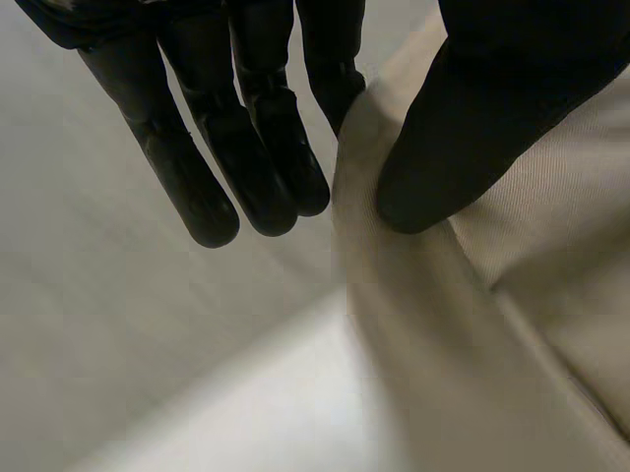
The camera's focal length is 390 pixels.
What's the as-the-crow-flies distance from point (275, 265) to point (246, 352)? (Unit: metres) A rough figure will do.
0.13 m
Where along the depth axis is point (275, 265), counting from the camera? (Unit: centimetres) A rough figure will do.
59 cm
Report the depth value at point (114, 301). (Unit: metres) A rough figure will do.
0.49 m
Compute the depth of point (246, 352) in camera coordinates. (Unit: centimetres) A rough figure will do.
56 cm
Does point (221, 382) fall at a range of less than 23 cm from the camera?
no
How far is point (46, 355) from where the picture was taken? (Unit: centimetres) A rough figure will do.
46 cm
